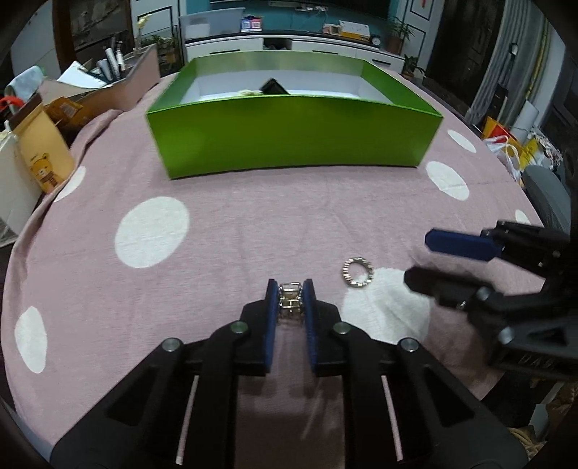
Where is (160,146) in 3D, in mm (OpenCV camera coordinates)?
(-106, -68, 153)

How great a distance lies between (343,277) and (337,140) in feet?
0.39

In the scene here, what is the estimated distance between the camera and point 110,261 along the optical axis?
0.442ft

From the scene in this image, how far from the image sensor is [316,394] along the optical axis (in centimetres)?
10.1

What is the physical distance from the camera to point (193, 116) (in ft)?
0.46

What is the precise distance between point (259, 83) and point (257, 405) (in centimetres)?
38.5

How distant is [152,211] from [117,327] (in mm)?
101

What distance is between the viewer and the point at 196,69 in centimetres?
24.8

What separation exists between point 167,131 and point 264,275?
0.13m

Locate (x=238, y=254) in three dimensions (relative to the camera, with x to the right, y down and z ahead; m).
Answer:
(-0.034, 0.018, 0.149)

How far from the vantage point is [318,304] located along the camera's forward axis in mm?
97

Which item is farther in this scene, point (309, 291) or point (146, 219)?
point (146, 219)

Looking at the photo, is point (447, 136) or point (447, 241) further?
point (447, 136)

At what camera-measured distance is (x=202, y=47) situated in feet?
3.76

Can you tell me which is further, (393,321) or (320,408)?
(393,321)

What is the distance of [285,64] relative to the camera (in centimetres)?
27.2

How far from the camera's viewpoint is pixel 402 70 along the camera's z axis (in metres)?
1.75

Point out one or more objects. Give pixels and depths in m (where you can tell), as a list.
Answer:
- pink dotted tablecloth (235, 224): 0.163 m
- green box (289, 144): 0.179 m
- silver ring-shaped bracelet (358, 271)
- yellow bear-printed bag (43, 152)
- grey chair (549, 195)
- silver link bracelet (290, 301)
